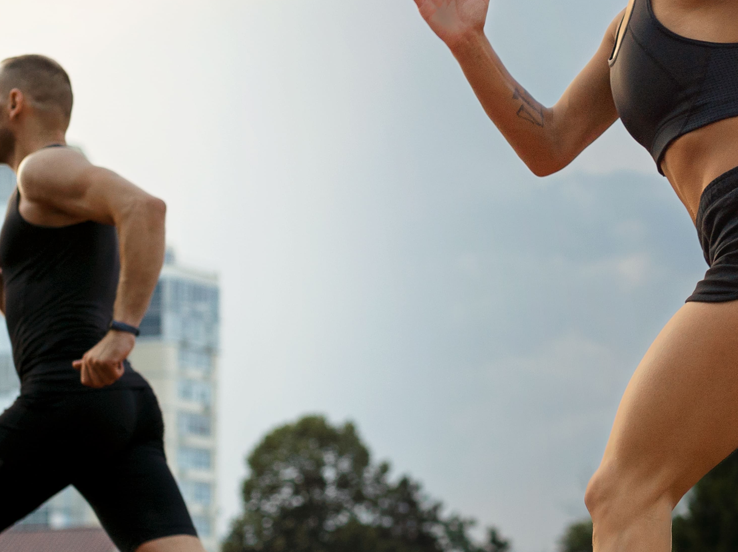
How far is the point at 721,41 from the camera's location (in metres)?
3.33

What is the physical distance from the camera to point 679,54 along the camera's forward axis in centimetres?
334

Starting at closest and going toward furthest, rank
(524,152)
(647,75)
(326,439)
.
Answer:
(647,75)
(524,152)
(326,439)

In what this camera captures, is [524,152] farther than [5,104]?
No

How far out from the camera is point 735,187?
10.5 ft

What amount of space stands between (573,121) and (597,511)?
1160mm

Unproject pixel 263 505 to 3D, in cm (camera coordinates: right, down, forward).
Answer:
(-410, 894, 6468)

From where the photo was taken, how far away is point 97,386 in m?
4.77

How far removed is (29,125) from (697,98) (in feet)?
8.98

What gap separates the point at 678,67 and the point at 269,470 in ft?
206

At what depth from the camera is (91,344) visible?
16.6 feet

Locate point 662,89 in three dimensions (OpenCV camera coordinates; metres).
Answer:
(0.59, -0.38, 3.37)

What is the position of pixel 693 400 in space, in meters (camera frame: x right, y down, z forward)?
(0.61, 0.23, 3.09)

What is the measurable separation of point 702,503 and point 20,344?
45425 millimetres

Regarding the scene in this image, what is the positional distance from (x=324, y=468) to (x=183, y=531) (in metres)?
61.3

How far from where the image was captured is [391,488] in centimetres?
6697

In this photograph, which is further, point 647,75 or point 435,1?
point 435,1

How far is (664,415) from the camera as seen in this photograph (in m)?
3.09

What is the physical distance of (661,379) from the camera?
3.10 metres

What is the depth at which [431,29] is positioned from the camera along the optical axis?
13.7 feet

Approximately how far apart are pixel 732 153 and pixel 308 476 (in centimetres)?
6288

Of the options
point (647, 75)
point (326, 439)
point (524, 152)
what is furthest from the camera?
point (326, 439)

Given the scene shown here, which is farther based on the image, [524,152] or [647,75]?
[524,152]
